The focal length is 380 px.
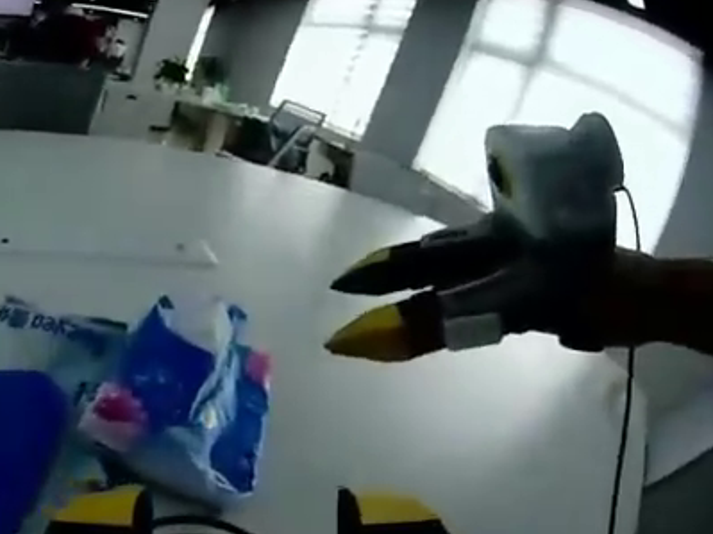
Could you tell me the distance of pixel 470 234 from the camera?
24.6 centimetres

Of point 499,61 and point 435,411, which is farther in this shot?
point 499,61

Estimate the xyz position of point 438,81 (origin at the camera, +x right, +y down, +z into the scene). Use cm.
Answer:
(70.4, -142.9, 266.0)

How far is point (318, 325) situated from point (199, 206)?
0.29m

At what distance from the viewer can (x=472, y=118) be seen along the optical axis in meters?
2.51

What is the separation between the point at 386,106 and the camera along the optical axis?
3008 mm

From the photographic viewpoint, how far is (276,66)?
159.66 inches

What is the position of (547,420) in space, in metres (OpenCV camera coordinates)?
(0.264, 0.185, 0.427)

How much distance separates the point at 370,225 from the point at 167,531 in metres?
0.73

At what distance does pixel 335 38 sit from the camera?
3.53 metres

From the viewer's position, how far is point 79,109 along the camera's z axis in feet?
2.37

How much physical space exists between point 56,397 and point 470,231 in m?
0.28

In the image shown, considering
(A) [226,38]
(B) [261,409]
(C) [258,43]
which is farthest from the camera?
(A) [226,38]

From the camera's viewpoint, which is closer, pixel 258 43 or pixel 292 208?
pixel 292 208

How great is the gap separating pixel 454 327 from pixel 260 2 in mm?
5671

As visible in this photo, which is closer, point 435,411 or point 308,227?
point 435,411

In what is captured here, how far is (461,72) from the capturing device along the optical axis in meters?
2.54

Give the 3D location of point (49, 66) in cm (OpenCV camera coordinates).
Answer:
(-75.9, -58.6, 66.4)

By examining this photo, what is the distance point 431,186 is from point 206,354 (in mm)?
2445

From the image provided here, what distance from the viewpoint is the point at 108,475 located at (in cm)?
14.1

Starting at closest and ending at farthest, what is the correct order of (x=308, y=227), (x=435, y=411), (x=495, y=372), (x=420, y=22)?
1. (x=435, y=411)
2. (x=495, y=372)
3. (x=308, y=227)
4. (x=420, y=22)

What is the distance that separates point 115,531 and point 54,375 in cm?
16.1

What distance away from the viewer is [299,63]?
391.0cm
